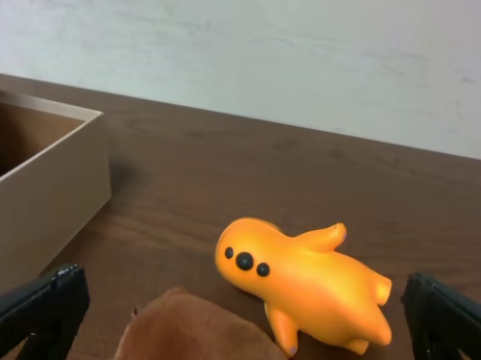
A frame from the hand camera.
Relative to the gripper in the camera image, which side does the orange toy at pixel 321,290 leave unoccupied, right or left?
left
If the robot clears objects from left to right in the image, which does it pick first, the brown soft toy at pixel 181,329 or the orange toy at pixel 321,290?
the brown soft toy
